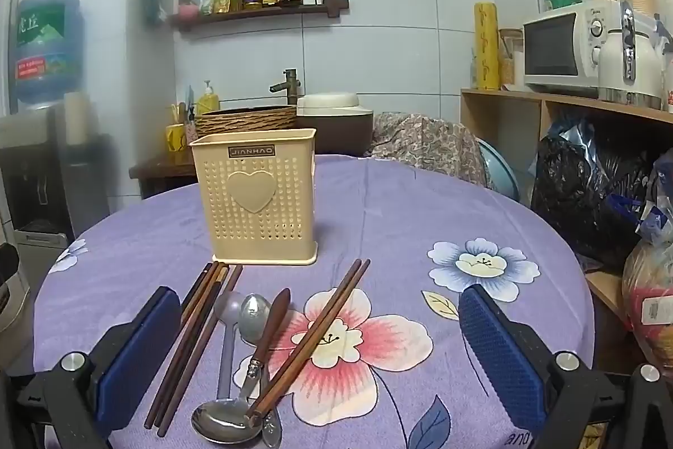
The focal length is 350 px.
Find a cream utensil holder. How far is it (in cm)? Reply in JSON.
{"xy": [256, 178], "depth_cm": 38.0}
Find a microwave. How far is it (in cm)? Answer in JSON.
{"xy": [563, 43], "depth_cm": 75.4}
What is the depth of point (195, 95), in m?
1.44
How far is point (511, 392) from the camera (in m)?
0.07
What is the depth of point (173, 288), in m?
0.36
